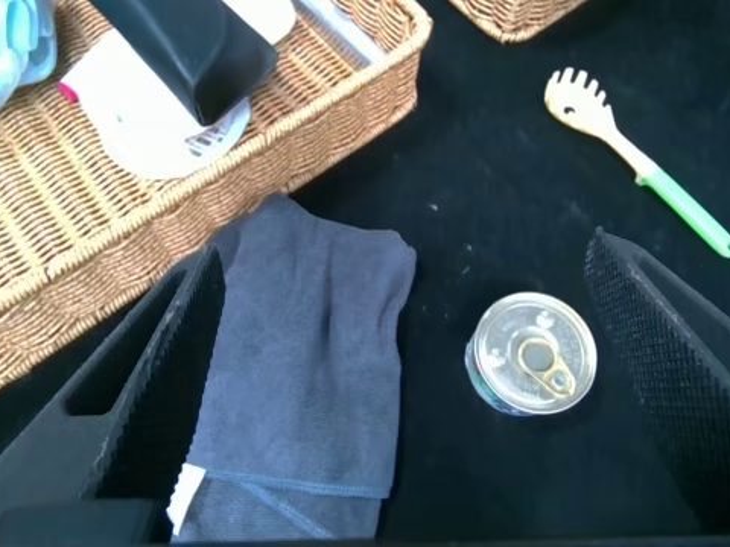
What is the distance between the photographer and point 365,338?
0.941ft

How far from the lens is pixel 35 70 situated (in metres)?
0.334

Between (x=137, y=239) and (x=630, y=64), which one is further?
(x=630, y=64)

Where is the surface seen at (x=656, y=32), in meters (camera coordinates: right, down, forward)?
(0.245, -0.203, 0.409)

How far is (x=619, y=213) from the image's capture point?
0.339 m

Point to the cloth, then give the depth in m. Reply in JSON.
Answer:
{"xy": [298, 365], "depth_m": 0.273}

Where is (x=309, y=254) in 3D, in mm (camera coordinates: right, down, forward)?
(-34, -12, 302)

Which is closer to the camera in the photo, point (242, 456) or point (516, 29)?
point (242, 456)

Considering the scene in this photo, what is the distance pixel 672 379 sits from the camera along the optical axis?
0.086m

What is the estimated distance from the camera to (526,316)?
0.898 ft

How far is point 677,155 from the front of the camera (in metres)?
0.359

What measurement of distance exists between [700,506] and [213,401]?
0.233 m

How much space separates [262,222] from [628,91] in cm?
30.3

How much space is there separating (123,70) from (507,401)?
324mm

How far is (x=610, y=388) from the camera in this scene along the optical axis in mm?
293

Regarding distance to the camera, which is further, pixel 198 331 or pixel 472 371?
pixel 472 371

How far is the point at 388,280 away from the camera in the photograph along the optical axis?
30.1 cm

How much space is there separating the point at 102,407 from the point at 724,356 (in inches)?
3.98
